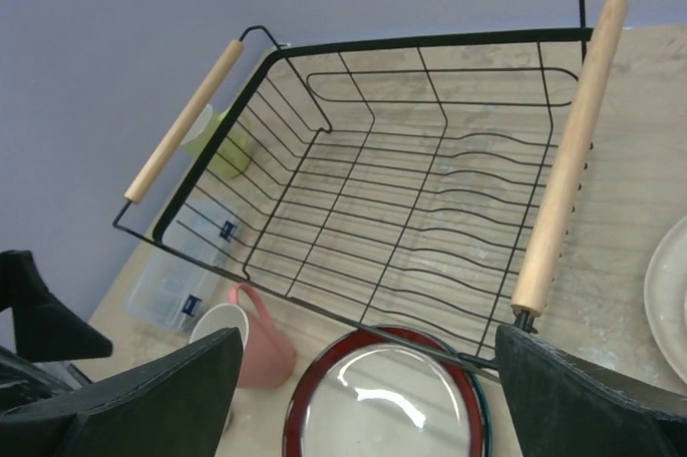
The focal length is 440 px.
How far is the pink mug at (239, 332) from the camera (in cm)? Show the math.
Real span ~ 11.9 cm
Opposite edges: (213, 306), (286, 379)
Apparent span = sqrt((286 - 213)**2 + (379 - 306)**2) = 103 px
Depth = focal length * real span / apparent span = 440 * 11.9 / 103 = 50.8 cm
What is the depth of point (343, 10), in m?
0.765
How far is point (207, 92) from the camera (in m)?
0.543
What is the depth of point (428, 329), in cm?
46.8
